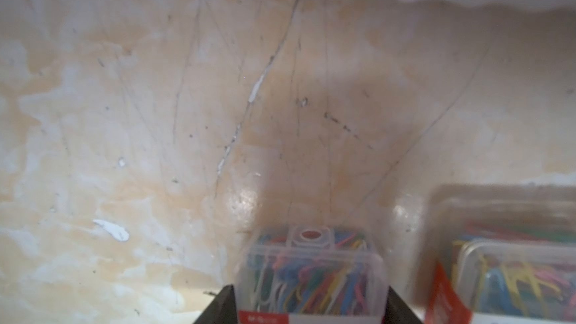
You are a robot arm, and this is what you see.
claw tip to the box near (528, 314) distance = 7.6 centimeters
